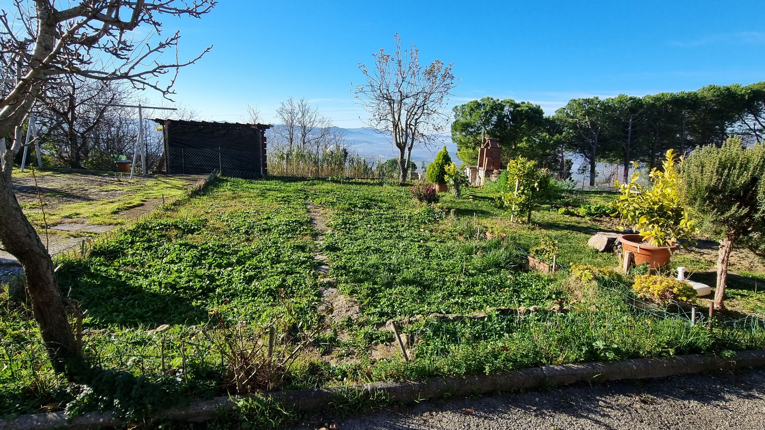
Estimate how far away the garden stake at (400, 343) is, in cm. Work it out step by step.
Opposite edges: (391, 320), (407, 361)
True size ≈ 34.6 cm
Apparent size = √((407 - 391)² + (361 - 320)²) = 44 px
Focal length ≈ 380 px
Depth = focal length · true size / apparent size = 380 · 34.6 / 44 = 298.8 cm
